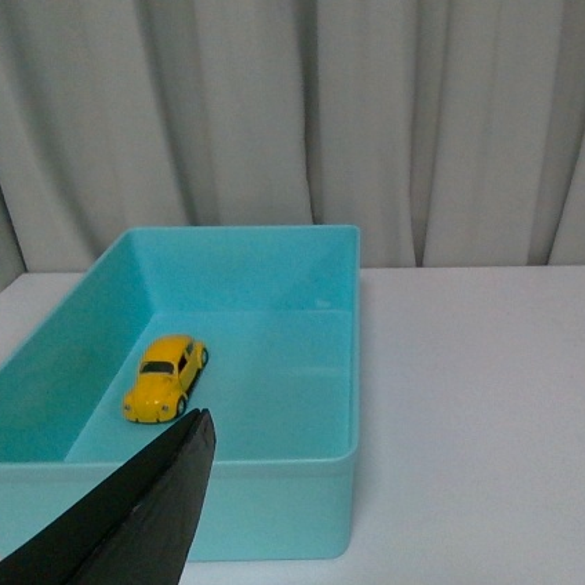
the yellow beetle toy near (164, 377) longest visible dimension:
8.0 centimeters.
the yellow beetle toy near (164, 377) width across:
4.5 centimeters.
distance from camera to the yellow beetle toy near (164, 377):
44.3 centimeters.
